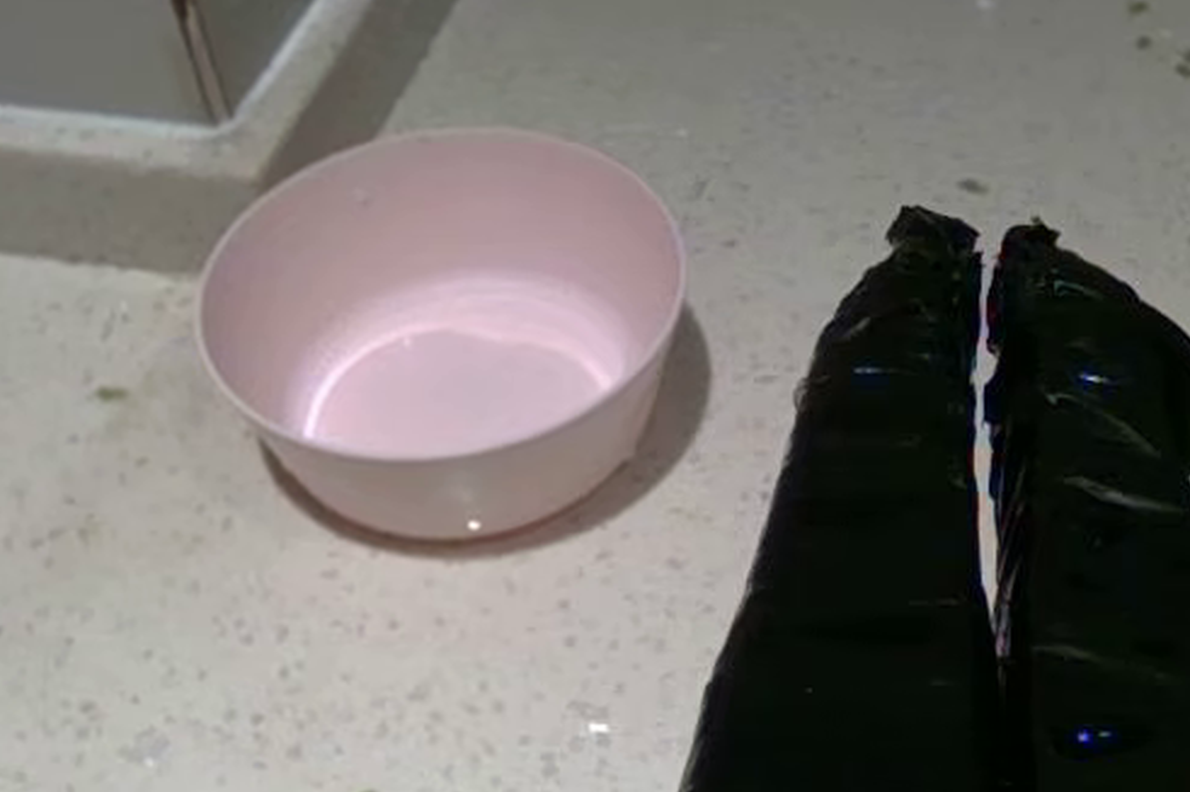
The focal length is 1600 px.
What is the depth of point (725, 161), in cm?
49.8
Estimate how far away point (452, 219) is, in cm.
43.3
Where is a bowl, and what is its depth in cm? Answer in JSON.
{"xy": [439, 289], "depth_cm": 43.9}
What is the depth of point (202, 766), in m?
0.348
